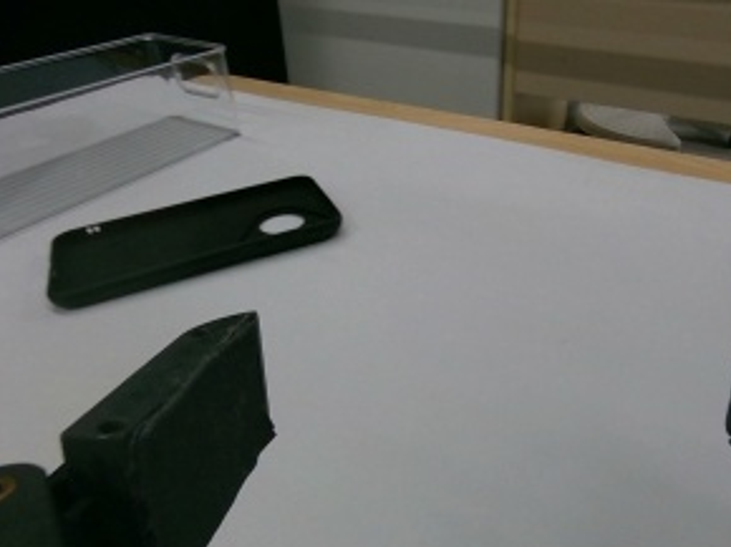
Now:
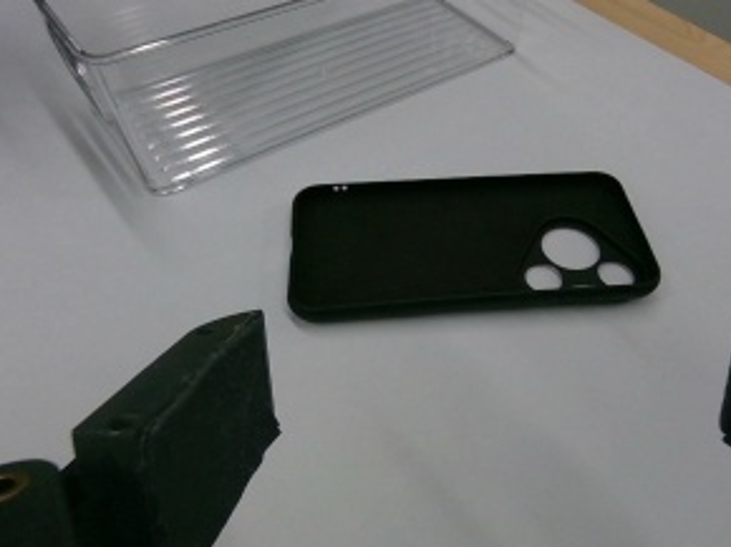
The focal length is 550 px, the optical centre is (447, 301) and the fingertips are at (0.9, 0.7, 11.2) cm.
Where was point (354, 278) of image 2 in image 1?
[106, 276]
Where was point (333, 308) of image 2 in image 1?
[87, 289]
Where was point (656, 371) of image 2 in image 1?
[349, 269]
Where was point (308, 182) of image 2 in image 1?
[64, 230]
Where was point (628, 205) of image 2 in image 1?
[320, 189]
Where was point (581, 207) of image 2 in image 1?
[288, 200]
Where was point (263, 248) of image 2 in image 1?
[28, 279]
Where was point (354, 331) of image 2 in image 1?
[106, 304]
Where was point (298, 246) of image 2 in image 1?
[56, 266]
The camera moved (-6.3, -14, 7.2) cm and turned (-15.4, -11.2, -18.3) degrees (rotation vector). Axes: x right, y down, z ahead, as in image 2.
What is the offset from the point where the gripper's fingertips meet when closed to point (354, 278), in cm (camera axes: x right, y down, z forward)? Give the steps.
Match in image 1: (106, 276)
Lens distortion: small
Without the rotation = (106, 276) rotated by (15.4, 11.2, 18.3) degrees = (268, 44)
Shift in y = 44 − 278 = -234 px
Pixels from centre = 44 − 301 = -257 px
Depth = (focal length × move down − pixels from centre × move ahead) / shift = (550 × (-14) − (-257) × 7.2) / (-234) = (-7700 − (-1850.4)) / (-234) = -5849.6 / (-234) = 25.0 cm
Right of the camera = (x − centre x) × depth / focal length = (354 − 447) × 25.0 / 550 = -4.2 cm
Down from the camera = (y − centre y) × depth / focal length = (278 − 301) × 25.0 / 550 = -1.0 cm
Offset = (right, down, depth) − fingertips = (-4.2, -1.0, 25.0) − (0.9, 0.7, 11.2) = (-5.1, -1.7, 13.8) cm
Would the fingertips close on that exact spot? no
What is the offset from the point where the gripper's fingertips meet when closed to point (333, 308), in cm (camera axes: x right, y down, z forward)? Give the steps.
Match in image 1: (87, 289)
Lens distortion: small
Without the rotation = (87, 289) rotated by (15.4, 11.2, 18.3) degrees = (249, 53)
Shift in y = 53 − 308 = -255 px
Pixels from centre = 53 − 301 = -248 px
Depth = (focal length × move down − pixels from centre × move ahead) / shift = (550 × (-14) − (-248) × 7.2) / (-255) = (-7700 − (-1785.6)) / (-255) = -5914.4 / (-255) = 23.2 cm
Right of the camera = (x − centre x) × depth / focal length = (333 − 447) × 23.2 / 550 = -4.8 cm
Down from the camera = (y − centre y) × depth / focal length = (308 − 301) × 23.2 / 550 = 0.3 cm
Offset = (right, down, depth) − fingertips = (-4.8, 0.3, 23.2) − (0.9, 0.7, 11.2) = (-5.7, -0.4, 12.0) cm
Would the fingertips close on that exact spot? no
